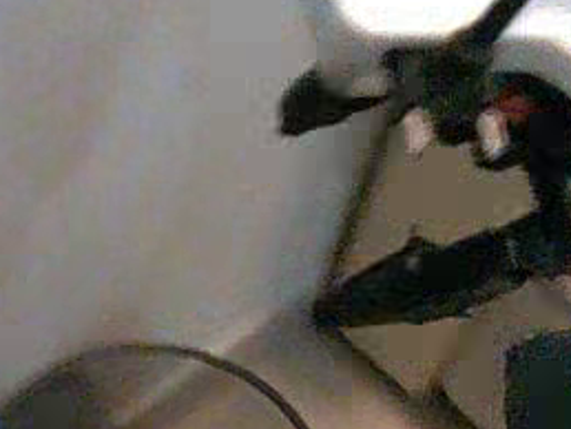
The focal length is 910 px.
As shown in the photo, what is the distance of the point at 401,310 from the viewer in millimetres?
325

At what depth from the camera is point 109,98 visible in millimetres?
476

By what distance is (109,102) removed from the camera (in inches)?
18.78

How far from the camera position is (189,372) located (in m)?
0.694

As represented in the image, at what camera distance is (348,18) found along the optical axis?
22.3cm

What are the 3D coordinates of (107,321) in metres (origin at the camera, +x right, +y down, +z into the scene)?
(-0.127, 0.077, 0.632)

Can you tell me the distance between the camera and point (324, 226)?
0.839 meters

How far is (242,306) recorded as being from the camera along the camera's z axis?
0.821 m

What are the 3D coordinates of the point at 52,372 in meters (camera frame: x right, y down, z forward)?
(-0.162, 0.110, 0.609)

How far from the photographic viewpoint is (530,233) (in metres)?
0.273

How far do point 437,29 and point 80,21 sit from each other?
24.1 cm

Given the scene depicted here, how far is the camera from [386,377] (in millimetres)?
923

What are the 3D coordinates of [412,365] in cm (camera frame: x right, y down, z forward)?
(12.3, 15.0, 90.7)
